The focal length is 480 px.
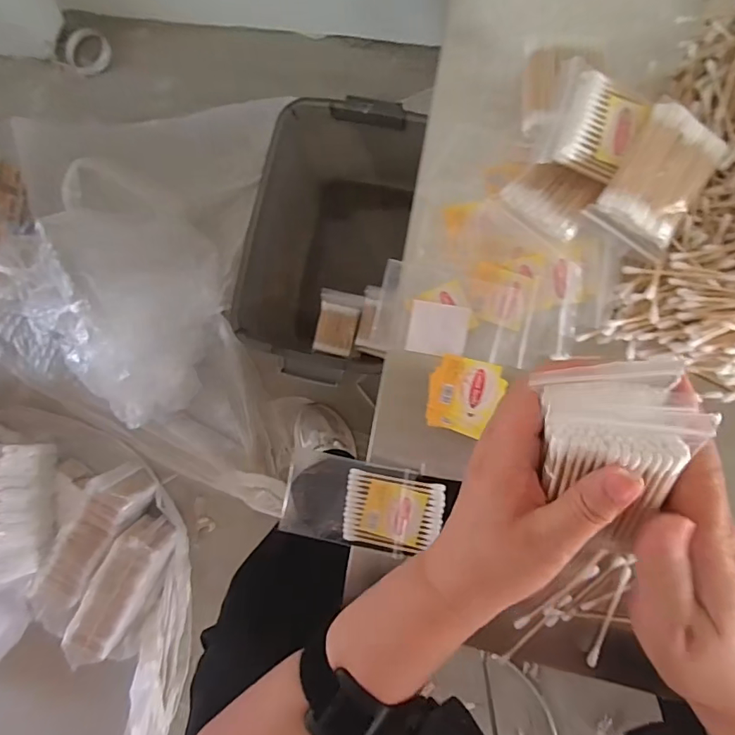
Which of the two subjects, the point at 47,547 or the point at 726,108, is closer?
the point at 726,108

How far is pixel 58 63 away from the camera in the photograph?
36.85 inches

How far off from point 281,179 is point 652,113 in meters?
0.523

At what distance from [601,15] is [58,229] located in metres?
0.636

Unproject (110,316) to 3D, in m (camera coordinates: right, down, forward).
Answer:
(-0.345, -0.069, 0.643)

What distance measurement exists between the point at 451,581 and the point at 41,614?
83.7 cm

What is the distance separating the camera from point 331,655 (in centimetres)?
26.0

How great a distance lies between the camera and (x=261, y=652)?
1.210ft

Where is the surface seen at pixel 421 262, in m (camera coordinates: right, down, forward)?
(0.041, -0.079, 0.364)

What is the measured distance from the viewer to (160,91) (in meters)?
0.904

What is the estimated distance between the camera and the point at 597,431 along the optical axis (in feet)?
0.715

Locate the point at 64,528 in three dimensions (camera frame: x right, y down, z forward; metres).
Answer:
(-0.488, 0.259, 0.771)

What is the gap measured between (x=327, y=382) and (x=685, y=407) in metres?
0.504

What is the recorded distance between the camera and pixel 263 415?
83.3 cm

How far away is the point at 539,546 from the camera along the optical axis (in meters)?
0.224

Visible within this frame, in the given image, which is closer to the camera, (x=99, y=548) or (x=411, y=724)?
(x=411, y=724)

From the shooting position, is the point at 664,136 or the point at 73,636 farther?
the point at 73,636

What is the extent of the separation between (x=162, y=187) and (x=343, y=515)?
705 mm

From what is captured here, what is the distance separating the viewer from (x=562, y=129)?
1.024 ft

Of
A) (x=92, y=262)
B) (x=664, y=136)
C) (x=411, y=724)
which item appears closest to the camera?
(x=411, y=724)

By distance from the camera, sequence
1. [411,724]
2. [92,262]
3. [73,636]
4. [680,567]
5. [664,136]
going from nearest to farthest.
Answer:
1. [680,567]
2. [411,724]
3. [664,136]
4. [92,262]
5. [73,636]

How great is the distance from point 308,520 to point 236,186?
699 mm

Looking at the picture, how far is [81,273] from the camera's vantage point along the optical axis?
0.638 m
